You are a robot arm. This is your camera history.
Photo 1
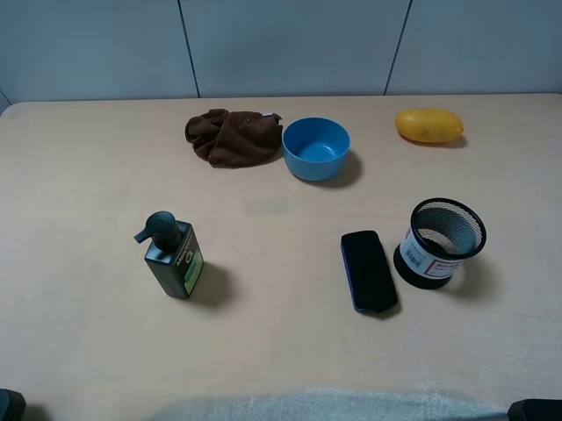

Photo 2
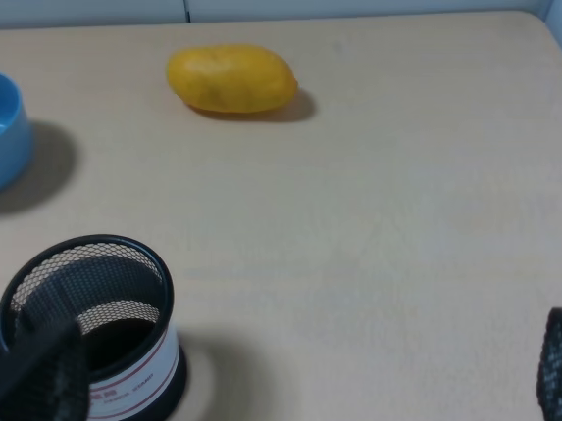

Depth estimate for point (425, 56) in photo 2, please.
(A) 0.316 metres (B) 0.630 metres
B
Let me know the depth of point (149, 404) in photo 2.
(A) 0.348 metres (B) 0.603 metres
A
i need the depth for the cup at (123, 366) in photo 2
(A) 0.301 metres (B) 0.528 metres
A
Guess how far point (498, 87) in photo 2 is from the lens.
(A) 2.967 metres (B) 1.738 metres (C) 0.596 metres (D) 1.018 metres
C
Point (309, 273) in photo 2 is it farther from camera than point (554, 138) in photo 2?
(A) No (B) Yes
A
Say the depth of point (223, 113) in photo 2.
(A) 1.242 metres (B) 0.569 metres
B
